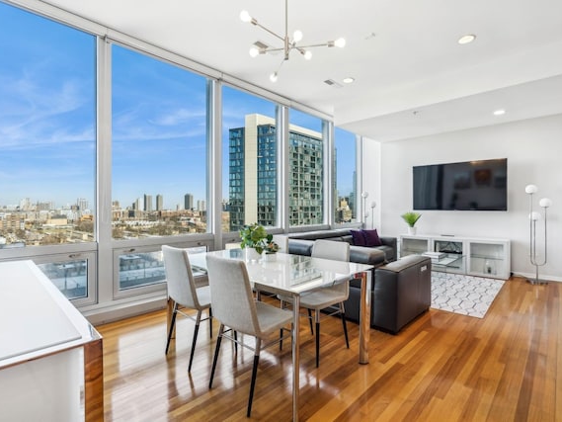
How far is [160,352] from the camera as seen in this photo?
8.64ft

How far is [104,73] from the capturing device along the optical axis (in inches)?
131

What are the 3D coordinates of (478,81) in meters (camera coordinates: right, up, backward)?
(2.54, 1.66, -3.91)

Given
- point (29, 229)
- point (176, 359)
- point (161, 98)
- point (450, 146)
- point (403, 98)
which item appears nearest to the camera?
point (176, 359)

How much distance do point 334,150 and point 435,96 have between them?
8.30 ft

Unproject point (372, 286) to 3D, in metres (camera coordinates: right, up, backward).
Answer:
(0.92, -0.75, -3.08)

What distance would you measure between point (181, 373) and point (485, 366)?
7.57 ft

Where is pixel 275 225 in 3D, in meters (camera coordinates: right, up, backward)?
(-0.10, -0.26, -5.45)

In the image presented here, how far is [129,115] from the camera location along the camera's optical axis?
11.9 ft

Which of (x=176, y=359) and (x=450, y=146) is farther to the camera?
(x=450, y=146)

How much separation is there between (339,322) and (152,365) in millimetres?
1834

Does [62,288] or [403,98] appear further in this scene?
[403,98]

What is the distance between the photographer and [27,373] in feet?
2.64

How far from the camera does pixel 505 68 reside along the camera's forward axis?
371 centimetres

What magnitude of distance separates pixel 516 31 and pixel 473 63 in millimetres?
723

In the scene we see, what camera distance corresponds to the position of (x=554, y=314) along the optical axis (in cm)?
339

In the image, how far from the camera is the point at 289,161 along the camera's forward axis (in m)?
5.61

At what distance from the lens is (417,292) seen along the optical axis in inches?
128

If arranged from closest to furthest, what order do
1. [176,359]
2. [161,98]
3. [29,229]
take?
[176,359], [29,229], [161,98]

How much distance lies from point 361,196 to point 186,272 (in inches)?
221

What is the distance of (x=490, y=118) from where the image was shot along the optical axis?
4952mm

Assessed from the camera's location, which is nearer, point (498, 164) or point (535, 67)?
point (535, 67)

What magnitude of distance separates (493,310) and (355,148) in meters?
4.74
